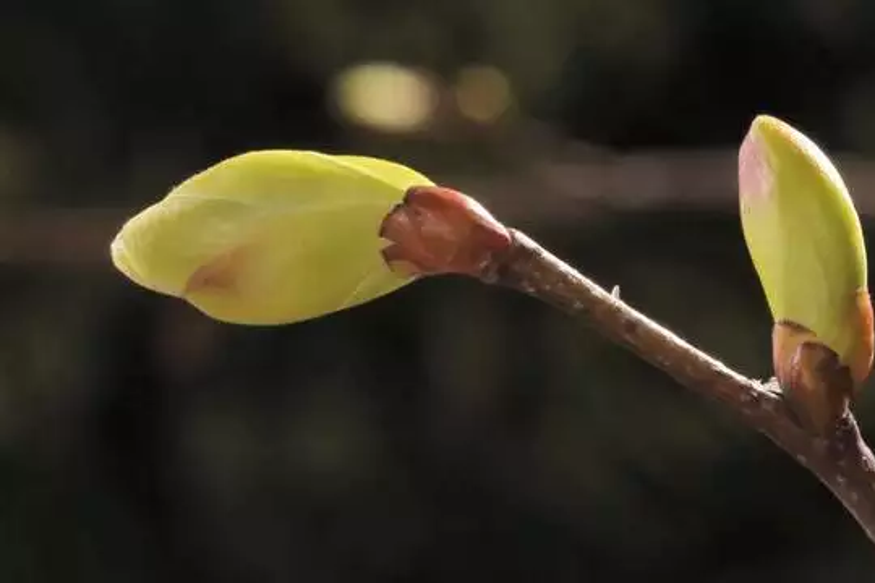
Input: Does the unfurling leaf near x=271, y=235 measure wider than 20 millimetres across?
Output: No.
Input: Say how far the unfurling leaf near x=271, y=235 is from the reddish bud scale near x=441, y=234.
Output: 0.7 centimetres.
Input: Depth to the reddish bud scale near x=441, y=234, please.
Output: 9.9 centimetres.
